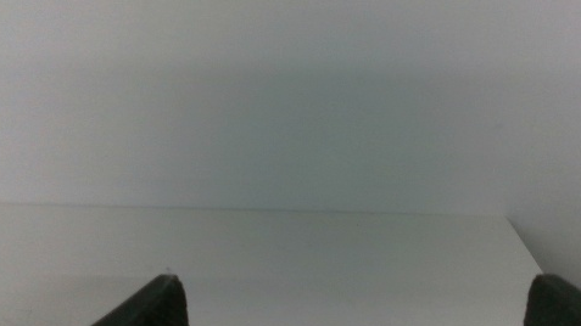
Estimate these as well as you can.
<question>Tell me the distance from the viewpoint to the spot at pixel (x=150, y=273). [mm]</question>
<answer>529 millimeters</answer>
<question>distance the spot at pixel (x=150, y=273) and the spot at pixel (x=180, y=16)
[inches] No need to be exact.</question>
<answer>10 inches</answer>
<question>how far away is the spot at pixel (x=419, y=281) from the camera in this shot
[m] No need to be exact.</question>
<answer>0.51 meters</answer>
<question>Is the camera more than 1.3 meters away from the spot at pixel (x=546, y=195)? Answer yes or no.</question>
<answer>no</answer>
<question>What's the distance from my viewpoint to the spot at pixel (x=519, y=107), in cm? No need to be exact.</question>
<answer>60 centimeters</answer>
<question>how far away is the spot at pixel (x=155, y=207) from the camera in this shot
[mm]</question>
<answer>667 millimeters</answer>
